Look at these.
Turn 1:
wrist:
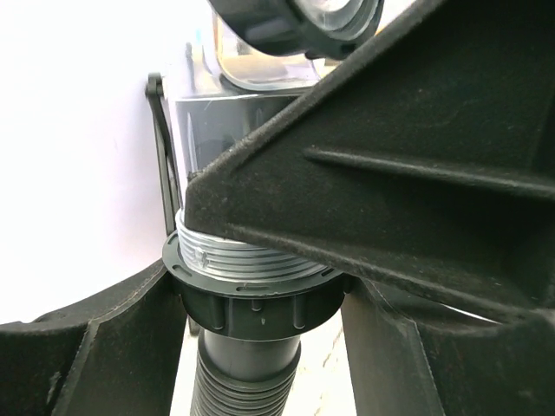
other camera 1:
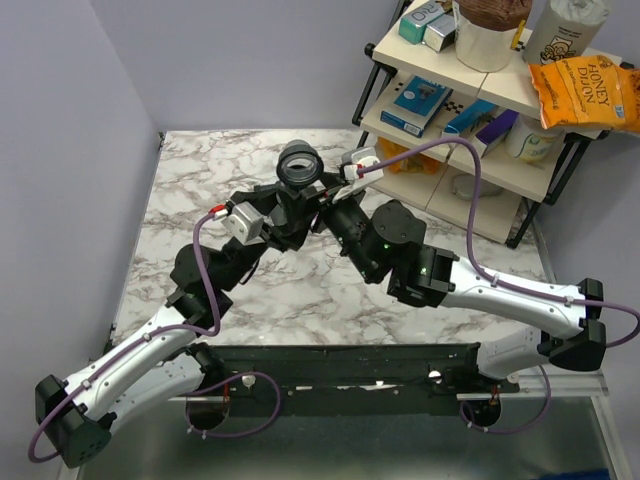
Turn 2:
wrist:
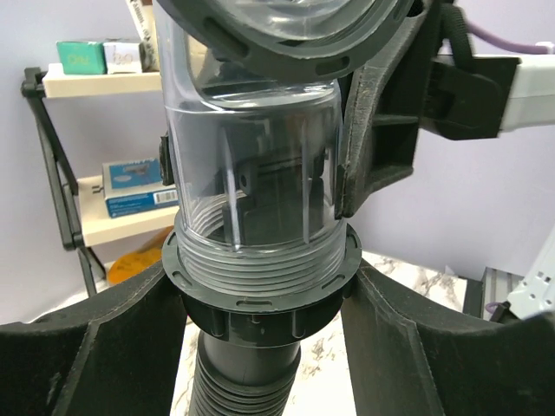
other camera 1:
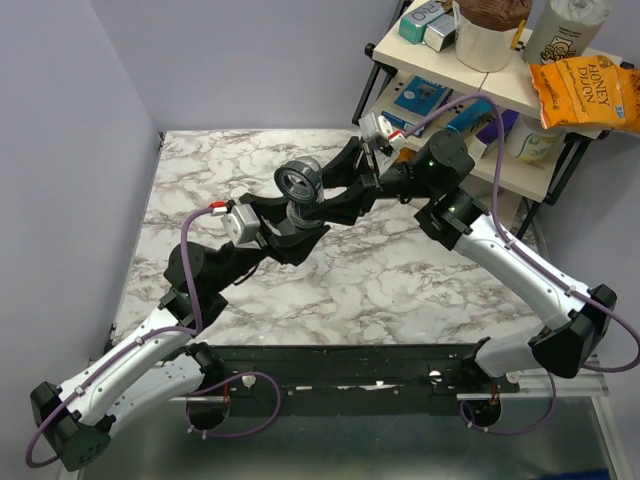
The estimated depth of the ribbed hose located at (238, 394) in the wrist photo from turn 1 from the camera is 12.4 cm.
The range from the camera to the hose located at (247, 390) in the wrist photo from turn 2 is 12.5 cm.
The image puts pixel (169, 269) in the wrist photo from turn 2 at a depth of 11.0 cm.
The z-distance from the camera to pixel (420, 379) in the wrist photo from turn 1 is 6.1 cm.
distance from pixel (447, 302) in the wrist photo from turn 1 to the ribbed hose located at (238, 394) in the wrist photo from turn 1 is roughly 9.1 cm
